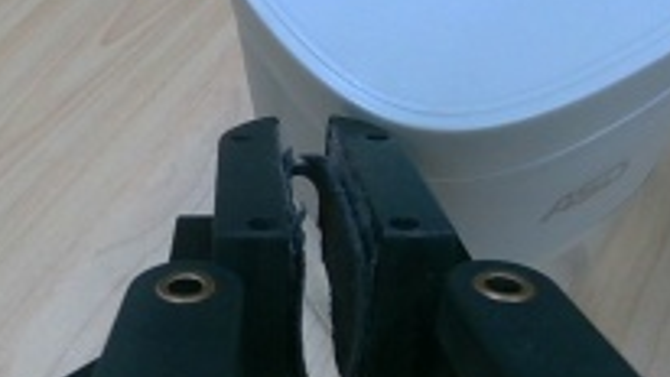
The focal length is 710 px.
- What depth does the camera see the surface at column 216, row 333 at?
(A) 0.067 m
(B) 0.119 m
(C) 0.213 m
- A
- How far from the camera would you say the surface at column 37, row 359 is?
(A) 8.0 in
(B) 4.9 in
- A
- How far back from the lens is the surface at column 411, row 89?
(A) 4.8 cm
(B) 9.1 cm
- B
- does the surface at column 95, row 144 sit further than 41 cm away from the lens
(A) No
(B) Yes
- A
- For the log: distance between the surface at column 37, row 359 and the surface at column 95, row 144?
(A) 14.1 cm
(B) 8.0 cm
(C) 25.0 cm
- B
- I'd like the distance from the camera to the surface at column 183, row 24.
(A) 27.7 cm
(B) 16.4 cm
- A
